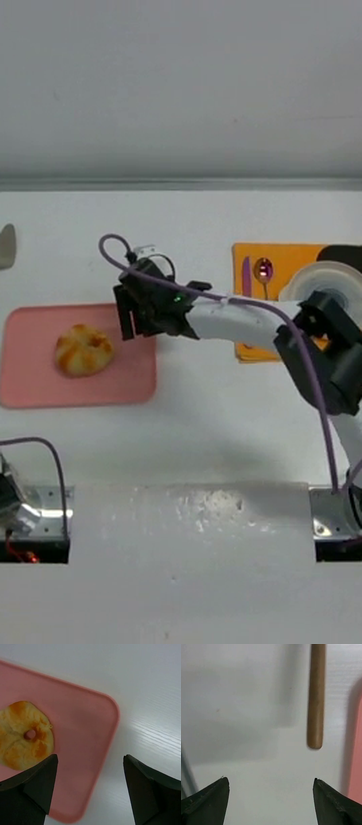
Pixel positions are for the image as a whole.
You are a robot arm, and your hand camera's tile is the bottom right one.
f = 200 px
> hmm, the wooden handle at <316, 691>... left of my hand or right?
right
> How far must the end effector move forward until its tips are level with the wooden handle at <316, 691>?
60 mm
